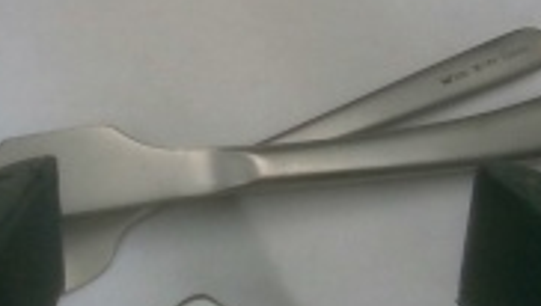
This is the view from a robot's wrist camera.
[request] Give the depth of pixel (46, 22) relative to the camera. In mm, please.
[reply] 177 millimeters
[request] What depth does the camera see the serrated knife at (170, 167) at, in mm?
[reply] 151 millimeters
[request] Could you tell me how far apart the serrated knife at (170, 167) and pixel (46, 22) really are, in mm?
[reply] 63 millimeters
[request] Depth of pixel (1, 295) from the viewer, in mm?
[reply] 72 millimeters
